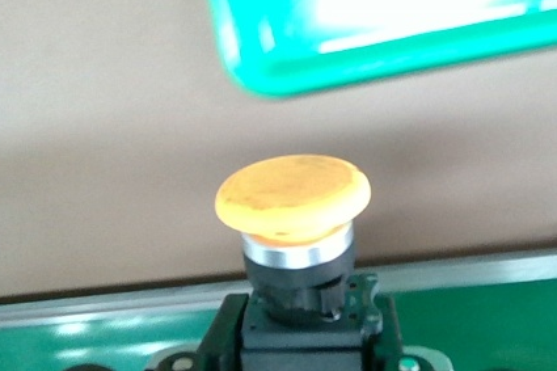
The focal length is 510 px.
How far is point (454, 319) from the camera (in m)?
0.250
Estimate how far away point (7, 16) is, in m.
0.330
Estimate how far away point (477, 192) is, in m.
0.307
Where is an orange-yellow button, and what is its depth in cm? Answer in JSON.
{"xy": [287, 199], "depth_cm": 13.1}
